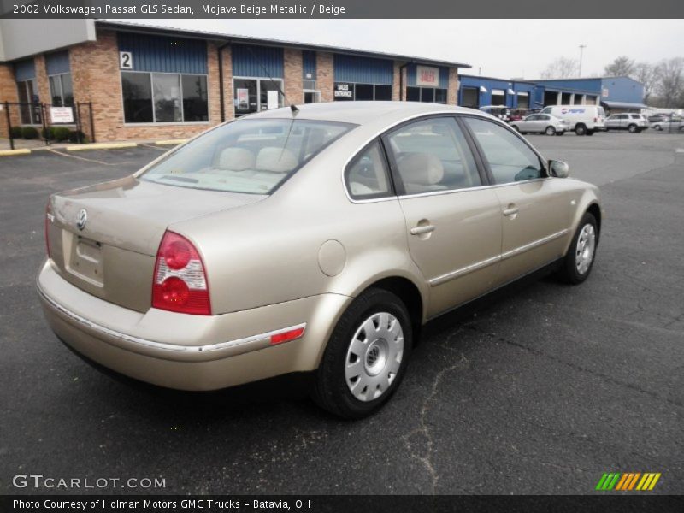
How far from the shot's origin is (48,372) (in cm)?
339

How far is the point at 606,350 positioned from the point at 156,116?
69.6 feet

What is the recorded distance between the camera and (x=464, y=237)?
133 inches

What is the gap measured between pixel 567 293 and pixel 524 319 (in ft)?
2.68

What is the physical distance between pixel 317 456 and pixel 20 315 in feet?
9.62

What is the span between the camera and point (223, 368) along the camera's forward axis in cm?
229

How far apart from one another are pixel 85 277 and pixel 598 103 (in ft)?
236

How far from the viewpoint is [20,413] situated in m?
2.93

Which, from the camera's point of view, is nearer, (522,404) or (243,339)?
(243,339)

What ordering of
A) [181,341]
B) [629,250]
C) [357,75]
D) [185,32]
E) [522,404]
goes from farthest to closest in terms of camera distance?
[357,75] > [185,32] > [629,250] > [522,404] > [181,341]

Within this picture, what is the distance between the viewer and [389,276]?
2.86 metres

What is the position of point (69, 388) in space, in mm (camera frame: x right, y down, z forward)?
(-1573, 763, 3199)

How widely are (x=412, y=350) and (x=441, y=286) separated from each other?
48 centimetres

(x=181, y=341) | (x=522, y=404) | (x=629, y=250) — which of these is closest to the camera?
(x=181, y=341)

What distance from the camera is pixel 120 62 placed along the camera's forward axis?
20375 mm

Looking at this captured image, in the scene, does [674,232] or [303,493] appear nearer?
[303,493]

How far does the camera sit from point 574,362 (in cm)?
353

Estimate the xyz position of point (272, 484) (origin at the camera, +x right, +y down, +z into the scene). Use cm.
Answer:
(-30, 99, 240)

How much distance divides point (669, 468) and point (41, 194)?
1062 centimetres

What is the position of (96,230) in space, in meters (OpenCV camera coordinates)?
(-1.14, -0.12, 2.57)

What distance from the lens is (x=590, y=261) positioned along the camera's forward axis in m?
5.20

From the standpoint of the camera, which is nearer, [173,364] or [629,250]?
[173,364]

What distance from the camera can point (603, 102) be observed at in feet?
217
